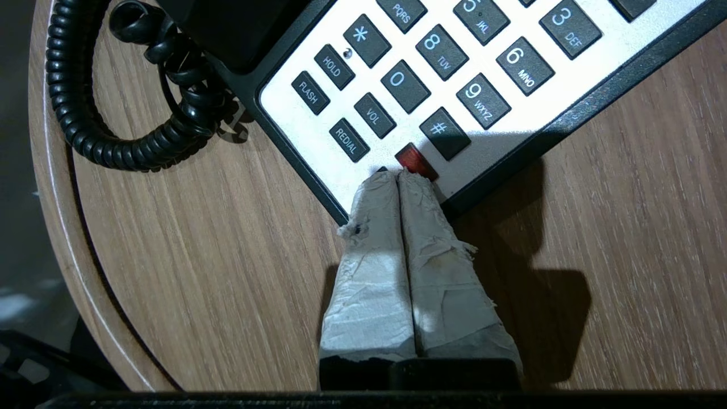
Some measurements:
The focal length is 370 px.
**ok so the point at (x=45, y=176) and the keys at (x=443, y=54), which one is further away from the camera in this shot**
point at (x=45, y=176)

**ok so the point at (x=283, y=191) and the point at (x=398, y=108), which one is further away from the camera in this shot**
point at (x=283, y=191)

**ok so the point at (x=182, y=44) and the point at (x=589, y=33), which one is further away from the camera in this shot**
point at (x=182, y=44)

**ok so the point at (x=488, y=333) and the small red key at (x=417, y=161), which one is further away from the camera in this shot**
small red key at (x=417, y=161)

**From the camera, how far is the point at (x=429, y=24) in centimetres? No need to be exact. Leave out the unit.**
11

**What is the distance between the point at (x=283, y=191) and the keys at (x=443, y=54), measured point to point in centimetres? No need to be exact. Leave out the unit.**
10

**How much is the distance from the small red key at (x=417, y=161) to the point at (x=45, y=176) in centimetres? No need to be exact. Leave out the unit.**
20

